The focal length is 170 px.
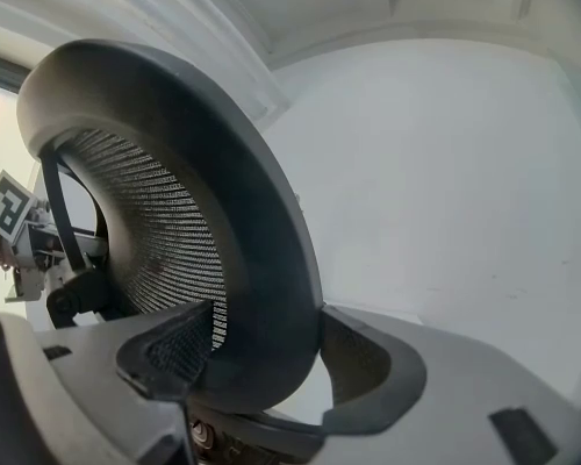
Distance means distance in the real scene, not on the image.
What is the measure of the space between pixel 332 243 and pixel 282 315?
720 millimetres

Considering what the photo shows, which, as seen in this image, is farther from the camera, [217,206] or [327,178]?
[327,178]

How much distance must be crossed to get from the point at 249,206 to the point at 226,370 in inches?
3.99

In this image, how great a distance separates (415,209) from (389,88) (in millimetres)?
675

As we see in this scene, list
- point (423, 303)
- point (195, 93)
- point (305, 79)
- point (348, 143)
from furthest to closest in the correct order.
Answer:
point (305, 79)
point (348, 143)
point (423, 303)
point (195, 93)

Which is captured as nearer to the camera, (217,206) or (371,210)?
(217,206)

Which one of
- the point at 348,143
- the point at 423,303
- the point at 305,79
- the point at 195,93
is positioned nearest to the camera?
the point at 195,93

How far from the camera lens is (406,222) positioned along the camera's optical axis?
0.664 metres

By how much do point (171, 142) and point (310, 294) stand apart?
0.312 ft

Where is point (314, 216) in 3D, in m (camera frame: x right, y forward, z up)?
(0.114, 0.831, 0.074)

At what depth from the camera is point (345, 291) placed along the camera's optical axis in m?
0.725

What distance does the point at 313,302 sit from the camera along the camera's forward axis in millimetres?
85

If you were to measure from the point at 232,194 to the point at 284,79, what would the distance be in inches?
59.59

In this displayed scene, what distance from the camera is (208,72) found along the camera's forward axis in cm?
70.5

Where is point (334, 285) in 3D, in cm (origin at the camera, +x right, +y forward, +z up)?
(19.1, 74.9, -23.0)

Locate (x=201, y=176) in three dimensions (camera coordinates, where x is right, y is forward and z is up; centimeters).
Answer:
(-3.8, 6.7, 2.4)

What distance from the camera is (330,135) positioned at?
2.766ft

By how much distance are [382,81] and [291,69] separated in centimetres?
73.9

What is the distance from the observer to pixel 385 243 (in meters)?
0.689

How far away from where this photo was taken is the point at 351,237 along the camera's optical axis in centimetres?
74.9

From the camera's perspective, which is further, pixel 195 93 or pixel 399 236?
pixel 399 236

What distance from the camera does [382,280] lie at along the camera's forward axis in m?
0.672

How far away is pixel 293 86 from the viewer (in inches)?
39.57
